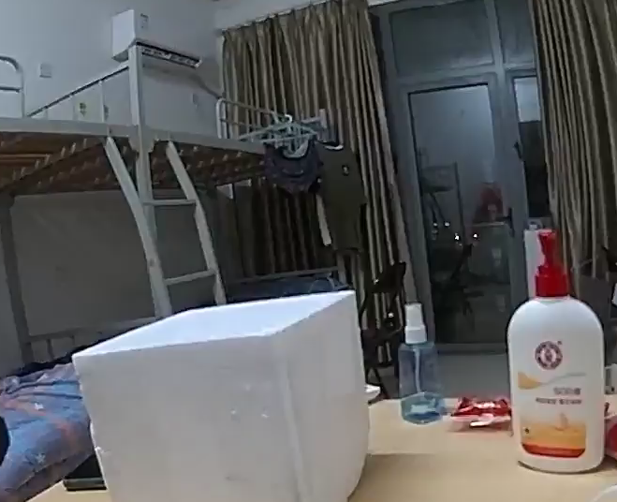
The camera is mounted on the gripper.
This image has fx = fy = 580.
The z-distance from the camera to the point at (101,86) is 334 cm.
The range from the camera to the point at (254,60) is 438 cm.
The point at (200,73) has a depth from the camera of 430 cm.
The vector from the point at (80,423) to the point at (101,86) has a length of 247 cm.
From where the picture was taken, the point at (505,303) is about 384 cm away.
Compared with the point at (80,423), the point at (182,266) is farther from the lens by 236 cm.
